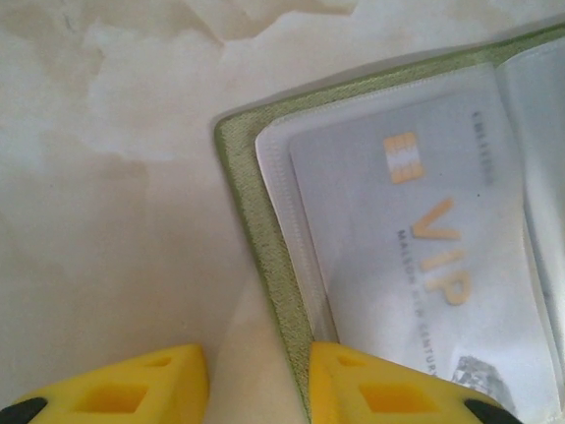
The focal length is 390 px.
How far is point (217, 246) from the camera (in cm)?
9.2
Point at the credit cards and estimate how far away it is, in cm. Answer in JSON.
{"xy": [424, 246], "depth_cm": 9.9}
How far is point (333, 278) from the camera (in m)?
0.10
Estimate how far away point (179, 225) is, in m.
0.09
